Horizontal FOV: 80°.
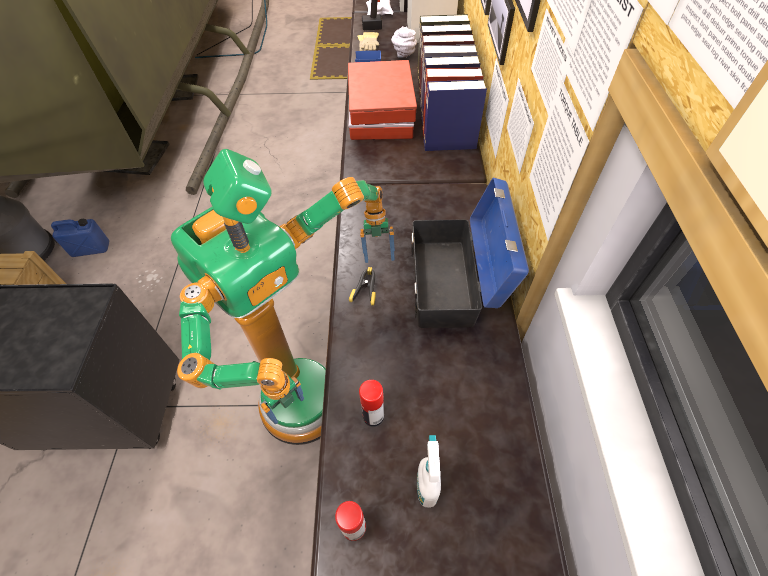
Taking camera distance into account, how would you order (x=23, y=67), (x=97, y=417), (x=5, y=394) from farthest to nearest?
(x=23, y=67) → (x=97, y=417) → (x=5, y=394)

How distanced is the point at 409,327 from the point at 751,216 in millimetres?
1106

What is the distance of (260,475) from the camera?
85.23 inches

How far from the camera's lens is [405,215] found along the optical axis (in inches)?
73.83

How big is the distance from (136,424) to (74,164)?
1466 mm

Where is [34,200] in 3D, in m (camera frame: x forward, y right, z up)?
(3.307, -2.539, 0.636)

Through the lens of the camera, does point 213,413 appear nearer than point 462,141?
No

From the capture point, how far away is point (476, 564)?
115.2cm

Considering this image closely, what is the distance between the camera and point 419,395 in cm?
141.8

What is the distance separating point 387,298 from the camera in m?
1.63

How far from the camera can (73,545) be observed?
6.580 ft

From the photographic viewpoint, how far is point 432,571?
3.756 ft

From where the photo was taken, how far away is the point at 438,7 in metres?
2.56

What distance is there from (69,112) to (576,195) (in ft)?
8.25

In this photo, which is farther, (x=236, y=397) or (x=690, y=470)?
(x=236, y=397)

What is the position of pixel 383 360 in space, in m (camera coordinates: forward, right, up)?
(1.490, -0.002, -0.237)

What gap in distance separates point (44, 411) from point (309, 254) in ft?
5.33

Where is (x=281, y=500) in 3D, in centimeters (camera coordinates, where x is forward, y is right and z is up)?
(209.9, -47.3, -98.0)

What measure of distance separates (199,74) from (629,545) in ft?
15.62

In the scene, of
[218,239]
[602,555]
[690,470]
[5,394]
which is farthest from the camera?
[5,394]

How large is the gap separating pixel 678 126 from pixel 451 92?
134.1 cm

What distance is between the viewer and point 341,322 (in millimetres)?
1578
